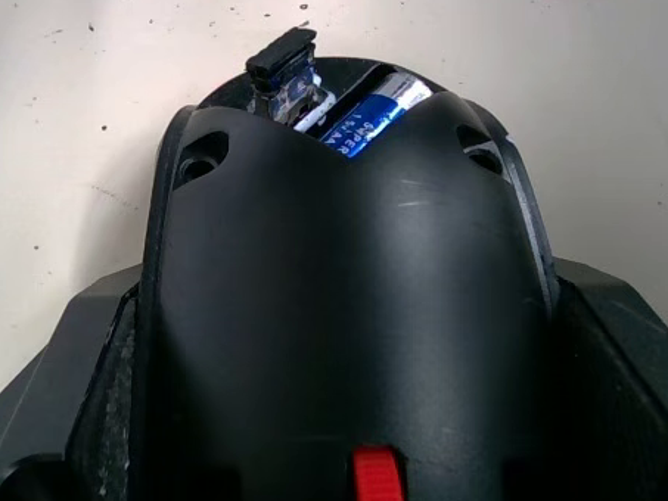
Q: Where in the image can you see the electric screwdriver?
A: I don't see the electric screwdriver anywhere in the frame.
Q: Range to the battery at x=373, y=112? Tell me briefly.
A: Approximately 9.3 cm.
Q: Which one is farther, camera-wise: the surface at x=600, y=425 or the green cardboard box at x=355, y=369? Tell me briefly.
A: The camera can't see the green cardboard box from here.
